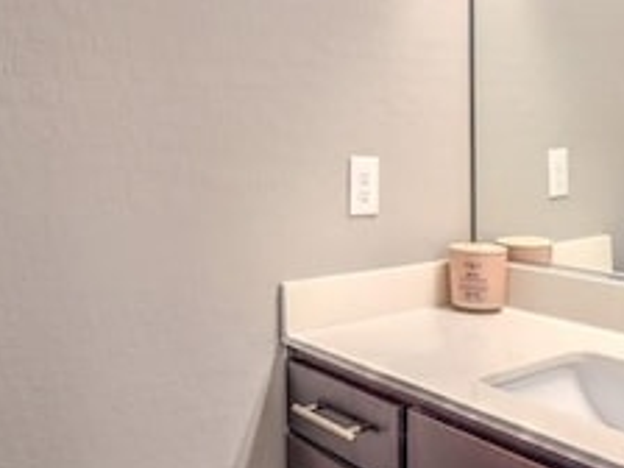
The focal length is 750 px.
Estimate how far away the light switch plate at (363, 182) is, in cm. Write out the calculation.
Endpoints: (364, 155), (363, 217)
Physical size ≈ 13.7 cm
Apparent size = √((364 − 363)² + (217 − 155)²) = 62 px
Distance from the camera = focal length × physical size / apparent size = 750 × 13.7 / 62 = 165.7 cm
